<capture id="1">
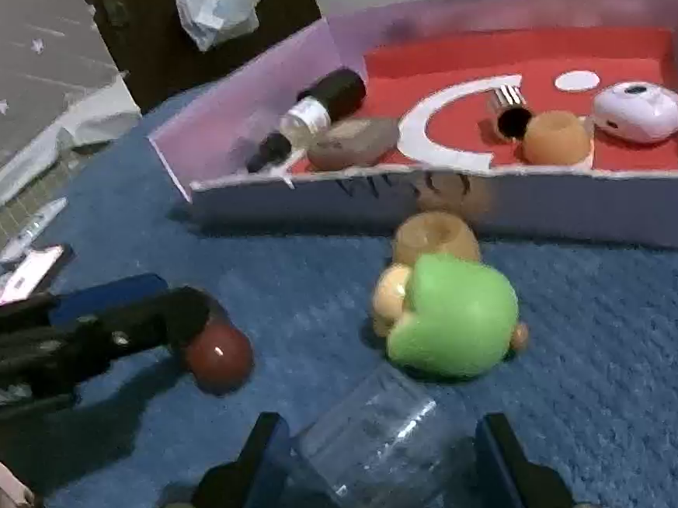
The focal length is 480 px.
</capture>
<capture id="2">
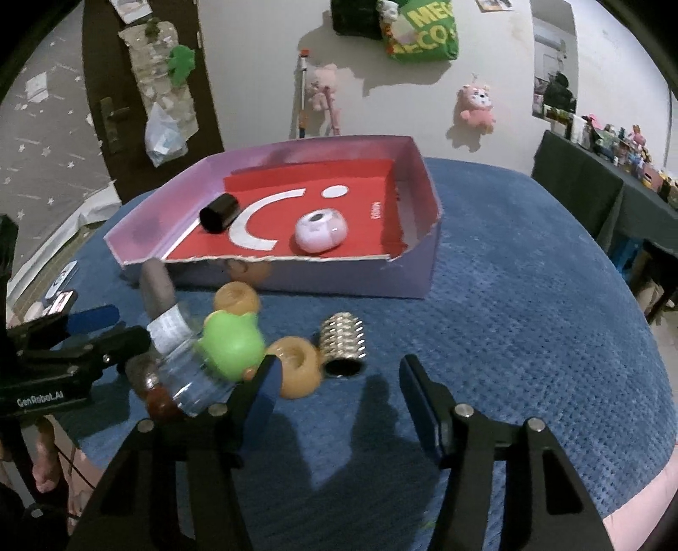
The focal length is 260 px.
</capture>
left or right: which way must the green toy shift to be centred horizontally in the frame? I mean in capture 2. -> right
